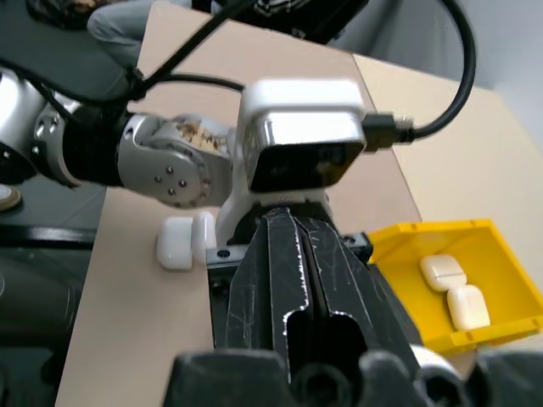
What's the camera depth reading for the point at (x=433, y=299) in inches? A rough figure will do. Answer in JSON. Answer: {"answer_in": 14}
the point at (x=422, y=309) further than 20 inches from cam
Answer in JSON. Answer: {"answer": false}
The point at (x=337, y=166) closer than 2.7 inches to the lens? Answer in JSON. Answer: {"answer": false}
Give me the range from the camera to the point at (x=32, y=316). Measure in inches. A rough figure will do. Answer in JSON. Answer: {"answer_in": 15}
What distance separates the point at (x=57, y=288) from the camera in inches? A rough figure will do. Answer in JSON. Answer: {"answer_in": 17}
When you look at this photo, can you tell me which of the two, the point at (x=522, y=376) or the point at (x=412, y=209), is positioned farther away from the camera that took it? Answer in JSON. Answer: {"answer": "point at (x=412, y=209)"}
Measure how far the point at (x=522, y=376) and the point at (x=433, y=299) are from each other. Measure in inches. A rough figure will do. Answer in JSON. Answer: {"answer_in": 14}
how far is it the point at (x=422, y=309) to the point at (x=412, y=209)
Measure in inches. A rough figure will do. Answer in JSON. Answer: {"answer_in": 6}
